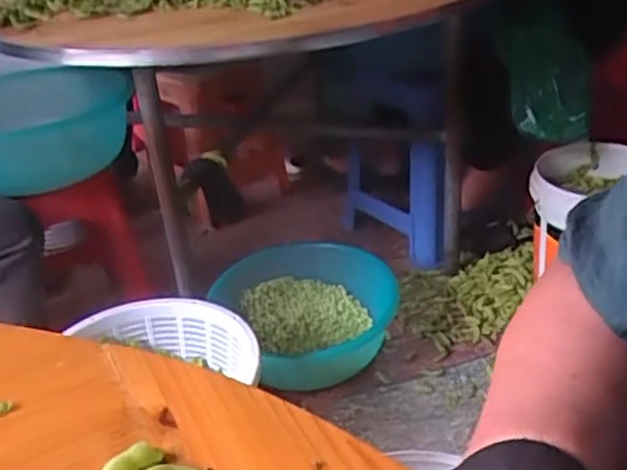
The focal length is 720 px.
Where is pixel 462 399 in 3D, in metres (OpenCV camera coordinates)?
(0.304, 0.334, 1.456)

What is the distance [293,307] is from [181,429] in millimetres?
1279

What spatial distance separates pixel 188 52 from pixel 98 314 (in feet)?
1.746

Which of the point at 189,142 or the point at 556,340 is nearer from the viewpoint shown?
the point at 556,340

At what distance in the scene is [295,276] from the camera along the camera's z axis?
174.0 cm

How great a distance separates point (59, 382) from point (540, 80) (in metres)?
1.497

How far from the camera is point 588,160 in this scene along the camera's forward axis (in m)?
1.817

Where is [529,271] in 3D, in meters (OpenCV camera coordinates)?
(0.553, 0.094, 1.829)

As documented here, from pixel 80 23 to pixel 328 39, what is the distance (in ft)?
1.786

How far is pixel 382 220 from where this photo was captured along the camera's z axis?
2073 millimetres

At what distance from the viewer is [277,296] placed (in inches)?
66.26

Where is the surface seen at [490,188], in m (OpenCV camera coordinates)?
(0.474, -0.125, 1.917)

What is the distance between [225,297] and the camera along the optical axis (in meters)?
1.608

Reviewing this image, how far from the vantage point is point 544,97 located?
1669 millimetres

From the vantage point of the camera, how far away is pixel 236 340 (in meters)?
1.358

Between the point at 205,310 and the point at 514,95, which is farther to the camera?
the point at 514,95

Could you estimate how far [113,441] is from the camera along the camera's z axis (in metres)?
0.380

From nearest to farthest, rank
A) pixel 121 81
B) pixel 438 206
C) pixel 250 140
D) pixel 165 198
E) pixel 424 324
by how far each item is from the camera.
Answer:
pixel 121 81 → pixel 165 198 → pixel 424 324 → pixel 438 206 → pixel 250 140

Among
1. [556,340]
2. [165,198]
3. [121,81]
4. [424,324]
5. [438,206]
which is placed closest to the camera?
[556,340]

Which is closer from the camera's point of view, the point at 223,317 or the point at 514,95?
the point at 223,317

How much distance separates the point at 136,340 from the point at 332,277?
52.0 centimetres

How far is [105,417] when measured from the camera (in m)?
0.394

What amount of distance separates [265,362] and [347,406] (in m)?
0.232
